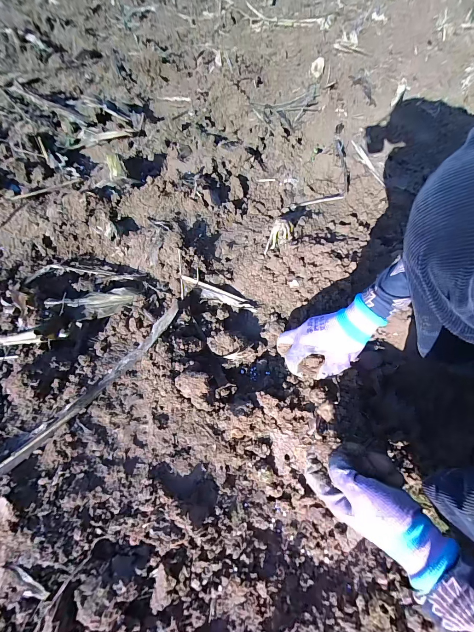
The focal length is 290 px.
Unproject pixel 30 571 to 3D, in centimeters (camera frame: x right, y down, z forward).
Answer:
(-22.1, 27.4, 31.1)

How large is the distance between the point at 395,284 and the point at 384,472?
0.703ft

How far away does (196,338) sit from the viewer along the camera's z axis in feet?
1.587

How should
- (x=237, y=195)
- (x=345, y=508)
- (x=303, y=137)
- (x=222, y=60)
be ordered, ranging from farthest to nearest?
(x=222, y=60) → (x=303, y=137) → (x=237, y=195) → (x=345, y=508)

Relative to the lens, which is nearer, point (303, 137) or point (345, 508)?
point (345, 508)

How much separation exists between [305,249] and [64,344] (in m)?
0.453

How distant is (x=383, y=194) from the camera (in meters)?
0.735

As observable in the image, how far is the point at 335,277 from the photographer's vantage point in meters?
0.526

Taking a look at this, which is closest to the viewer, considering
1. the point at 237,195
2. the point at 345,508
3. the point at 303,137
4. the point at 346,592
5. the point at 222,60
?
the point at 345,508

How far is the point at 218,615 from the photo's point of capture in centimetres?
32.6

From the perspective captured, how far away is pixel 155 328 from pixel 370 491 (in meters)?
0.353

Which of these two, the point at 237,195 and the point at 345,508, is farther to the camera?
the point at 237,195

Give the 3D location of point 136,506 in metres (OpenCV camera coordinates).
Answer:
(-0.124, 0.234, 0.358)

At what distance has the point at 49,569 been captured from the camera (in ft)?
1.037

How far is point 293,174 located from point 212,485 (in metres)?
0.734

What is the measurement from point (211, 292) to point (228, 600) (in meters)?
0.422

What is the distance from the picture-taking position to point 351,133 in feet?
3.113

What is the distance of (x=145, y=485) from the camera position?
366 mm

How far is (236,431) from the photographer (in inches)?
15.84

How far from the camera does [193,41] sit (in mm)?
1457

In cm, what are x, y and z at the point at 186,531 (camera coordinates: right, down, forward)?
(-6.0, 25.5, 34.4)

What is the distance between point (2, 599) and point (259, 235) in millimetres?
623

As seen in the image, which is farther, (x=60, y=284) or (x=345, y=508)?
(x=60, y=284)
